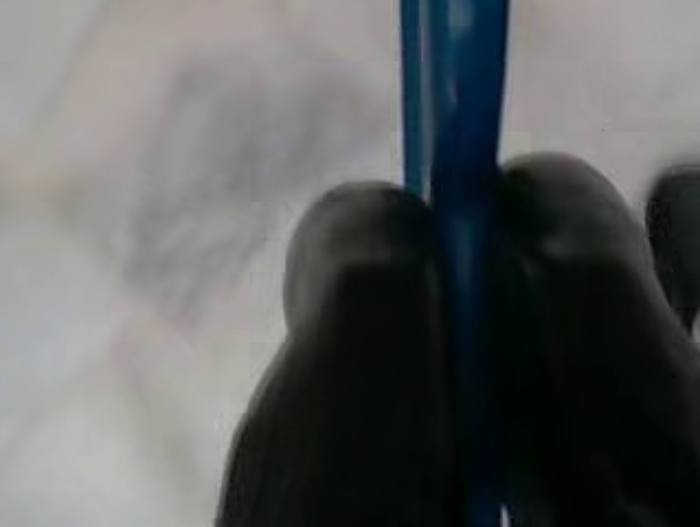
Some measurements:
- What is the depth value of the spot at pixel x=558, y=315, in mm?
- Around 70 millimeters
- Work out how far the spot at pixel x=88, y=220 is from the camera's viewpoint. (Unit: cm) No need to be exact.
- Around 75 centimeters
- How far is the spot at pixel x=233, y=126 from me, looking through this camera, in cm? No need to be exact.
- Around 69 centimeters
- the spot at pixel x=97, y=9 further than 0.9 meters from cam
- Nope
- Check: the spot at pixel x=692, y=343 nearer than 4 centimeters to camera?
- Nope
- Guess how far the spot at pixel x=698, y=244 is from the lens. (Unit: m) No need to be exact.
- Around 0.58 meters
